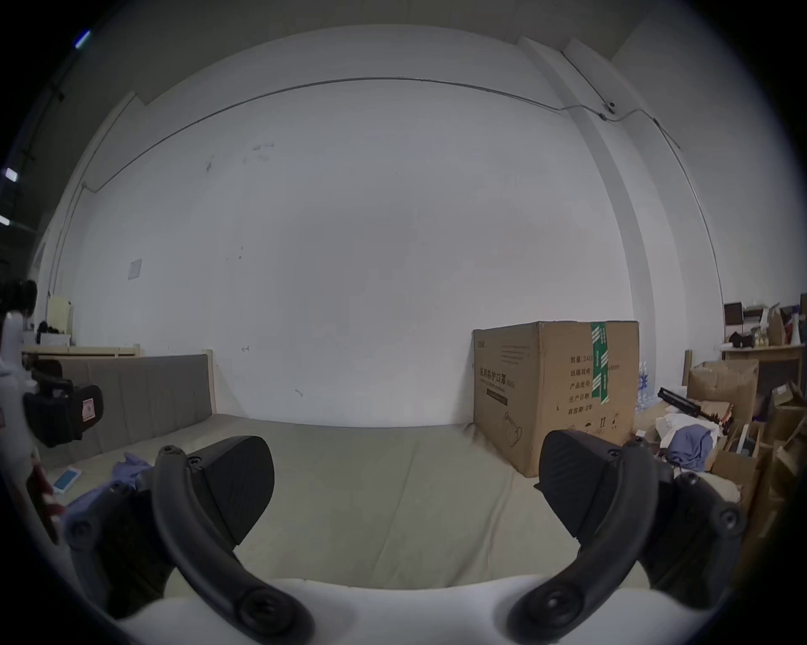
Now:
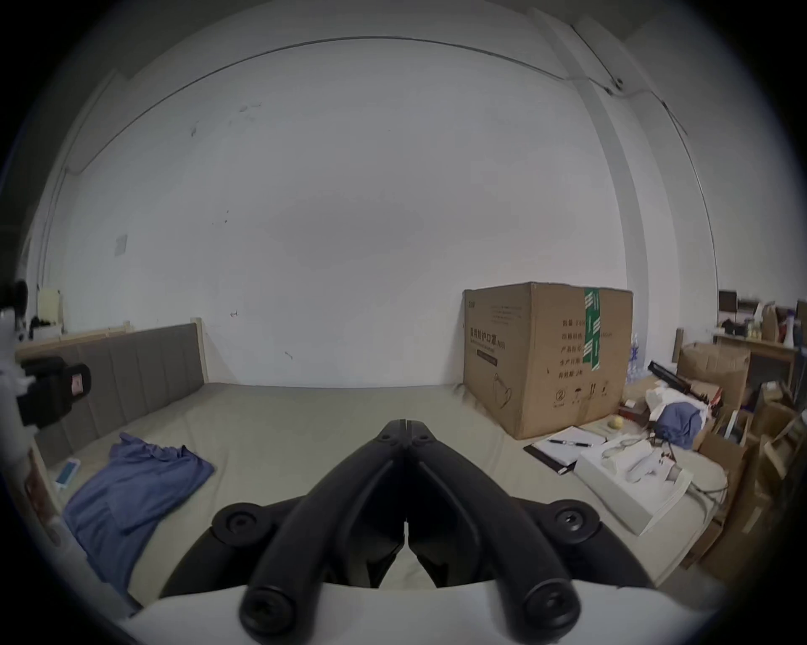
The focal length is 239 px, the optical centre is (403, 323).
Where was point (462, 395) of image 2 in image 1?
[473, 435]
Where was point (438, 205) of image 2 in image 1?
[446, 246]
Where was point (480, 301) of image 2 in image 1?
[489, 341]
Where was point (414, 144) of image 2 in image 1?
[422, 186]
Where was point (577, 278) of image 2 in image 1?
[584, 312]
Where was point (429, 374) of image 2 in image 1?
[439, 414]
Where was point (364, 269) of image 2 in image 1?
[375, 310]
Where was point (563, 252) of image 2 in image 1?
[569, 287]
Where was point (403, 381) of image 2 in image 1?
[412, 421]
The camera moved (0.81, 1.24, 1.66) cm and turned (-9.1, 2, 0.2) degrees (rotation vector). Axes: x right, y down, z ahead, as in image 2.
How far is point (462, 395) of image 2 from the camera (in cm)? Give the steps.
In image 1: (473, 435)
Lens distortion: too large to triangulate
Estimated depth ≈ 104.7 cm
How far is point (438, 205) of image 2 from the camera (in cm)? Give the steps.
In image 1: (446, 246)
Lens distortion: too large to triangulate
Estimated depth ≈ 116.8 cm
